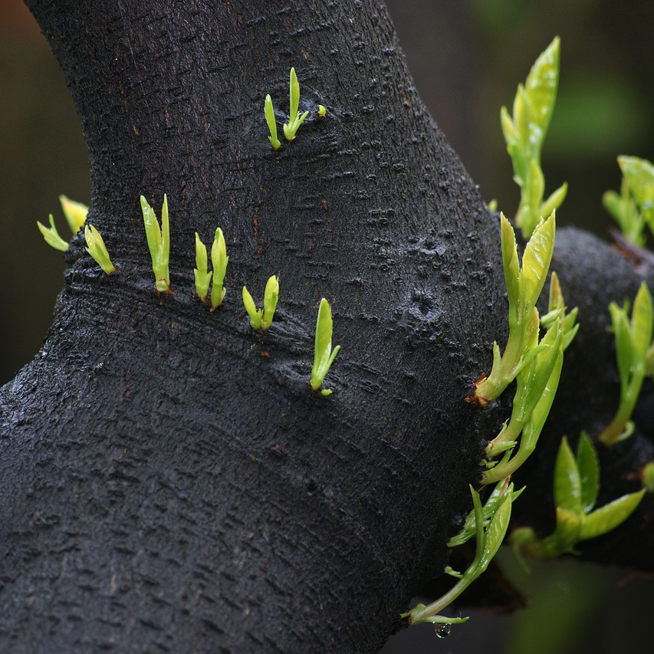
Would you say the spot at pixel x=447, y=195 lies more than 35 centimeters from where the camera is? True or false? False
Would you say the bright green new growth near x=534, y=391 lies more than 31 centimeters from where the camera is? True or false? False
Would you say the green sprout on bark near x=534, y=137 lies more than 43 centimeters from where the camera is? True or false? False
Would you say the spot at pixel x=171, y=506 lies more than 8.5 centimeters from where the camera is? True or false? True
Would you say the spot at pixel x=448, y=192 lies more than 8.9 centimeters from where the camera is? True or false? True
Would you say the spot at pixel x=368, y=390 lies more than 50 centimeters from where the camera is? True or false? False
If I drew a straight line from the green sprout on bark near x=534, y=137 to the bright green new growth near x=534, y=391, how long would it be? ~7.2 centimeters
